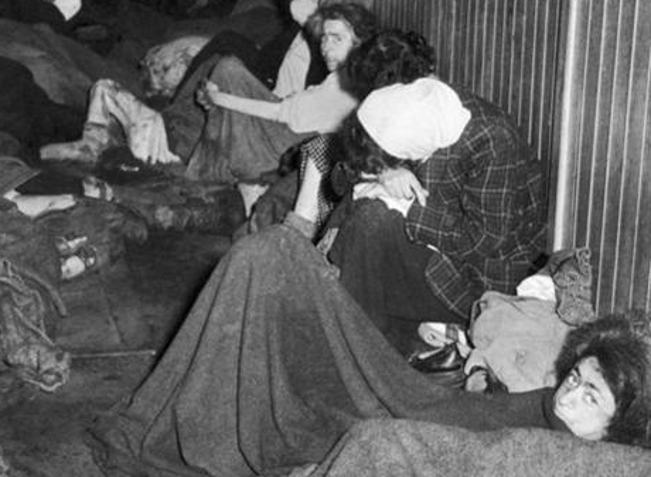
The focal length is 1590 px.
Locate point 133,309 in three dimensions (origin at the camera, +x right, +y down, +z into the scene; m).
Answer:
(-0.73, 0.27, 6.00)

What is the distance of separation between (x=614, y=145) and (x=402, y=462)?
1384 millimetres

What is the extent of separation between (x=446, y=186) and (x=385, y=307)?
0.43 m

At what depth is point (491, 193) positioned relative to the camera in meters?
5.02

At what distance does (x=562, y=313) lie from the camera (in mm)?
4681

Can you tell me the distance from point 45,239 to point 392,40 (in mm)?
1640

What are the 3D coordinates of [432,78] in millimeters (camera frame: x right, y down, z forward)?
(340, -512, 5153)

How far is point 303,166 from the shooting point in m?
5.63

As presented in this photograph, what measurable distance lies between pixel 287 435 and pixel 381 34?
1.48 meters

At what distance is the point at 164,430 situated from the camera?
457cm

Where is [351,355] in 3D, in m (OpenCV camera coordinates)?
(0.07, 0.33, 4.48)

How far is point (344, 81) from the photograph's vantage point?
278 inches

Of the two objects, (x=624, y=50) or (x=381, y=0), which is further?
(x=381, y=0)

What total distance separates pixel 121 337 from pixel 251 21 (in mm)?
3611

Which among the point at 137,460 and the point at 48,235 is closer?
the point at 137,460

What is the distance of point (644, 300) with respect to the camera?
4.37 meters

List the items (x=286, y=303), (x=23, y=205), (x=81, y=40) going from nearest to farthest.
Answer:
(x=286, y=303) < (x=23, y=205) < (x=81, y=40)

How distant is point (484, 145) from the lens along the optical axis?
5042mm

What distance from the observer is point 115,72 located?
912 cm

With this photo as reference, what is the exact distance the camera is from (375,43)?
5194 millimetres

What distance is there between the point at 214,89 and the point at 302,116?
0.49 m

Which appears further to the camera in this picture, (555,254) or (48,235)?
(48,235)

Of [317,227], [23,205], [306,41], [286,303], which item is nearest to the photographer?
[286,303]
